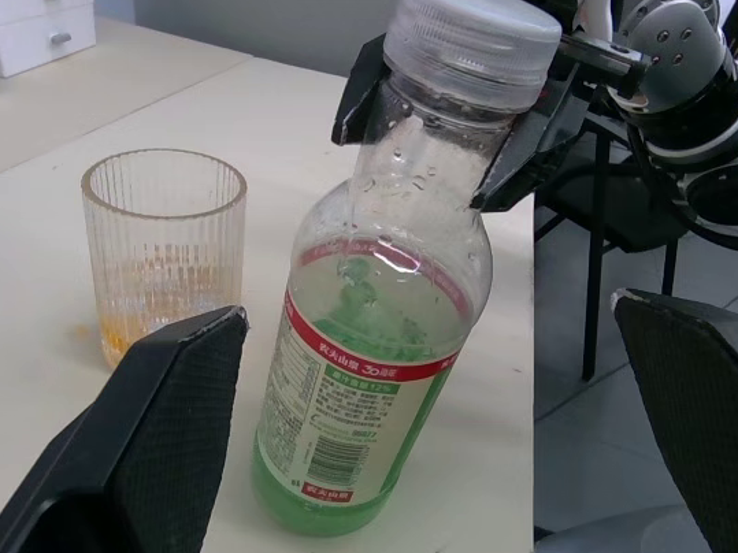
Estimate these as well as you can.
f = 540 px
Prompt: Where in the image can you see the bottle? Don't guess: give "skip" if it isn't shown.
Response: (366, 389)

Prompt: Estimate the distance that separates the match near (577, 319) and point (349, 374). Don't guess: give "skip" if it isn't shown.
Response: skip

